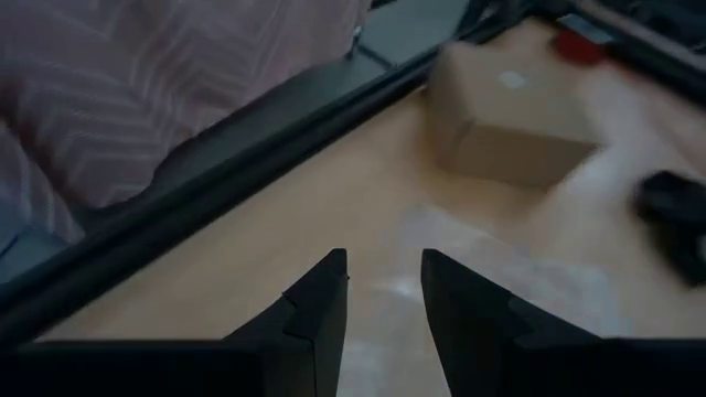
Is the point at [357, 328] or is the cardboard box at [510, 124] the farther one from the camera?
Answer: The cardboard box at [510, 124]
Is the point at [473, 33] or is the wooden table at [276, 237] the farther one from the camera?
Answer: The point at [473, 33]
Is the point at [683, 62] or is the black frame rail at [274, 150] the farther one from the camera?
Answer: The point at [683, 62]
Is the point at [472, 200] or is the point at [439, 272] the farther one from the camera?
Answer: The point at [472, 200]
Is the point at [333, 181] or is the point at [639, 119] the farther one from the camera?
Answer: The point at [639, 119]
